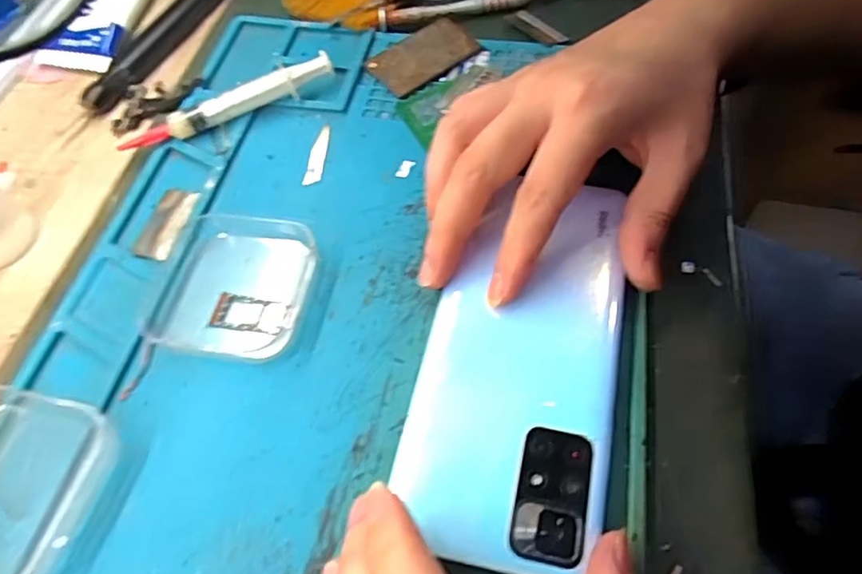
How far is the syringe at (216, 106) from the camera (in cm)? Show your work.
Endpoints: (118, 150), (331, 62)
Real size ~ 12.1 cm
Size in pixels = sqrt((331 - 118)**2 + (150 - 62)**2) = 230 px
Focal length ~ 600 px
Depth = focal length * real size / size in pixels = 600 * 12.1 / 230 = 31.6 cm
